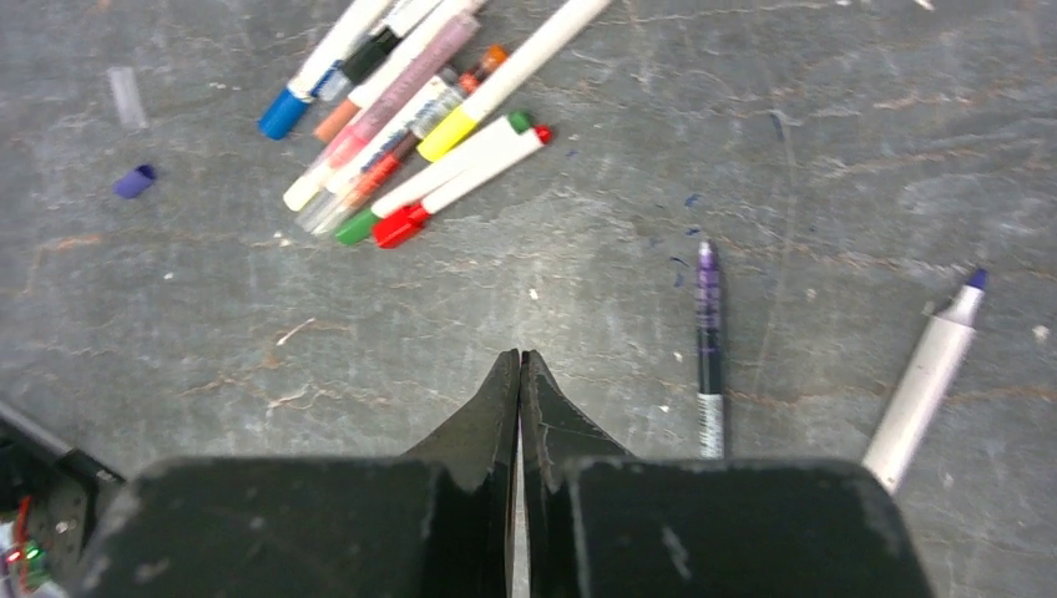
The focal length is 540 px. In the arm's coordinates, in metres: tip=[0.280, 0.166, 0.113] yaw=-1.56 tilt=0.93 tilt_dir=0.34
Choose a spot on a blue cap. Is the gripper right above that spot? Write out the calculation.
Blue cap: at (288, 109)
Going straight down, the gripper lands at: (613, 331)
Offset right in the image ≈ -0.180 m
Offset up in the image ≈ 0.119 m
Image right, in the arm's axes = (cos(yaw), sin(yaw)) = (cos(-1.56), sin(-1.56)) = (0.011, -1.000)
Image up, in the arm's axes = (-sin(yaw), cos(yaw)) = (1.000, 0.011)
Move = offset right × image right + offset up × image up = -0.180 × (0.011, -1.000) + 0.119 × (1.000, 0.011) = (0.117, 0.181) m
New position = tip + move = (0.280, 0.166) + (0.117, 0.181) = (0.397, 0.347) m
Length of the move = √(0.117² + 0.181²) = 0.216 m
Lined up (within 0.02 m)? 0.216 ≥ 0.02, so no
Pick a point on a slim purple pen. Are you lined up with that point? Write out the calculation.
Slim purple pen: at (709, 351)
Going straight down, the gripper lands at: (613, 331)
Offset right in the image ≈ 0.043 m
Offset up in the image ≈ -0.006 m
Image right, in the arm's axes = (cos(yaw), sin(yaw)) = (cos(-1.56), sin(-1.56)) = (0.011, -1.000)
Image up, in the arm's axes = (-sin(yaw), cos(yaw)) = (1.000, 0.011)
Move = offset right × image right + offset up × image up = 0.043 × (0.011, -1.000) + (-0.006) × (1.000, 0.011) = (-0.006, -0.043) m
New position = tip + move = (0.280, 0.166) + (-0.006, -0.043) = (0.274, 0.123) m
Length of the move = √((-0.006)² + (-0.043)²) = 0.043 m
Lined up (within 0.02 m)? 0.043 ≥ 0.02, so no
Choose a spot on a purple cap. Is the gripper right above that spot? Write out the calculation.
Purple cap: at (133, 183)
Going straight down, the gripper lands at: (613, 331)
Offset right in the image ≈ -0.327 m
Offset up in the image ≈ 0.090 m
Image right, in the arm's axes = (cos(yaw), sin(yaw)) = (cos(-1.56), sin(-1.56)) = (0.011, -1.000)
Image up, in the arm's axes = (-sin(yaw), cos(yaw)) = (1.000, 0.011)
Move = offset right × image right + offset up × image up = -0.327 × (0.011, -1.000) + 0.090 × (1.000, 0.011) = (0.086, 0.328) m
New position = tip + move = (0.280, 0.166) + (0.086, 0.328) = (0.366, 0.494) m
Length of the move = √(0.086² + 0.328²) = 0.339 m
Lined up (within 0.02 m)? 0.339 ≥ 0.02, so no
